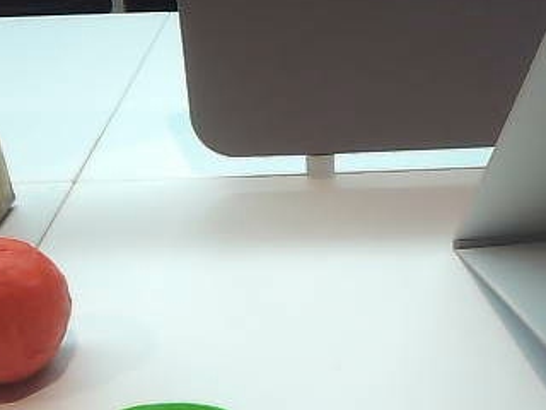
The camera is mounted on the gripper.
Question: I want to know how far the spot at 34,0 is from the spot at 470,11.
Options: 499.2cm | 306.4cm
Answer: 306.4cm

Question: what depth is the spot at 267,294 at
Options: 71.1cm | 46.7cm | 20.2cm | 30.7cm
Answer: 46.7cm

Question: Is distance camera to the spot at 470,11 smaller than 100cm?
Options: No | Yes
Answer: Yes

Question: What is the distance between the camera and the spot at 132,16?
Options: 222.0cm | 386.8cm | 127.4cm
Answer: 127.4cm

Question: Estimate the true distance between the spot at 507,263 and the spot at 132,16.
Options: 200.3cm | 425.4cm | 94.4cm
Answer: 94.4cm

Question: Camera-to-spot at 34,0 range?
Options: 162.3cm | 333.6cm
Answer: 333.6cm

Question: Camera distance of the spot at 350,52?
Options: 58.6cm | 29.0cm | 14.3cm
Answer: 58.6cm

Question: Is the spot at 507,263 nearer than 70cm to the camera or not?
Options: No | Yes
Answer: Yes

